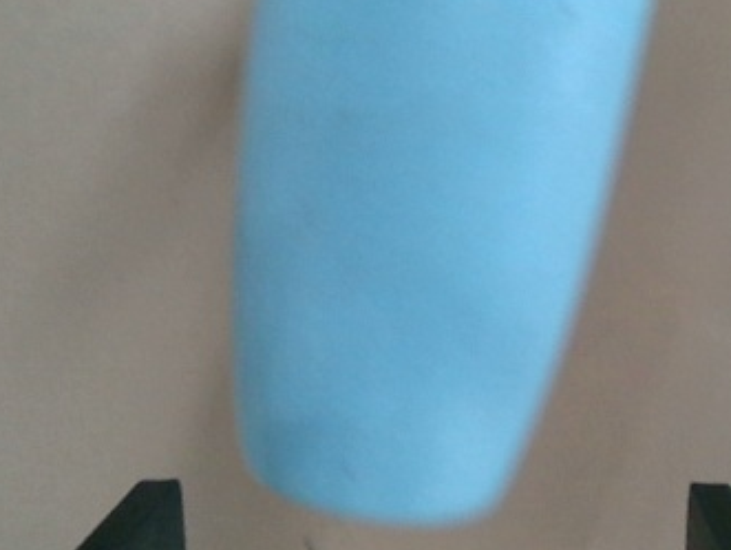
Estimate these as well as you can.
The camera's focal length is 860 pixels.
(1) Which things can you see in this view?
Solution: I can see a smooth blue object, a plain beige-brown surface and two dark gripper tips.
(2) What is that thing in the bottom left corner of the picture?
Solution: It looks like the dark tip of one of the gripper's fingers.
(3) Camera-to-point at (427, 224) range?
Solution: Roughly 0.171 m
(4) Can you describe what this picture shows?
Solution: A blurry, smooth blue object with a rounded, tapered end is seen up close against a plain beige-brown surface, with dark gripper tips at the bottom corners.
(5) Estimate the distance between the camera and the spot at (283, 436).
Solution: Roughly 0.189 m
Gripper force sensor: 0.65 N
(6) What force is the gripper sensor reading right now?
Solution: It reads 0.65 N.
